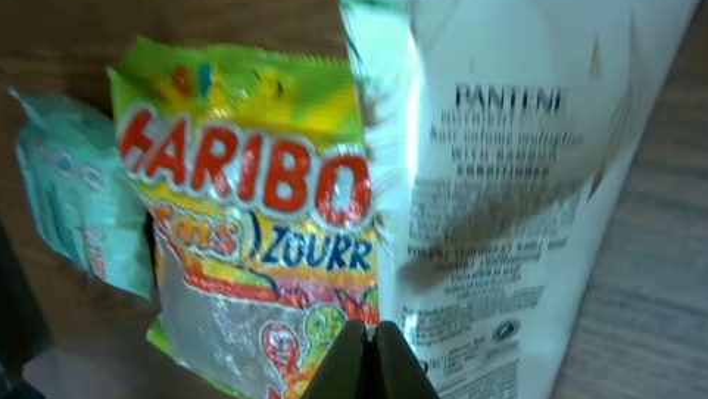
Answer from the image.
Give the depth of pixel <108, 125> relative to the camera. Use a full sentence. Along the camera's viewing axis, pixel <108, 125> is 22.3cm out.
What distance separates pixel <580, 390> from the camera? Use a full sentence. From the lens, pixel <580, 390> is about 15.6cm away.
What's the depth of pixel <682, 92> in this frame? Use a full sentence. From the viewpoint of this photo, pixel <682, 92> is 10.5cm away.
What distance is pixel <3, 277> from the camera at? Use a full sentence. The distance between the lens and pixel <3, 277> is 44.6cm.
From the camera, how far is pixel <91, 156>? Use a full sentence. Pixel <91, 156> sits 21.9cm from the camera.
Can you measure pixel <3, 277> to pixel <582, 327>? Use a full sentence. Measured in 3D, the distance from pixel <3, 277> to pixel <582, 327> is 49.3cm.
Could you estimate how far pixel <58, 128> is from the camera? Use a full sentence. From where the picture was taken, pixel <58, 128> is about 22.3cm away.
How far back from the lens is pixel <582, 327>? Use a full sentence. Pixel <582, 327> sits 14.6cm from the camera.
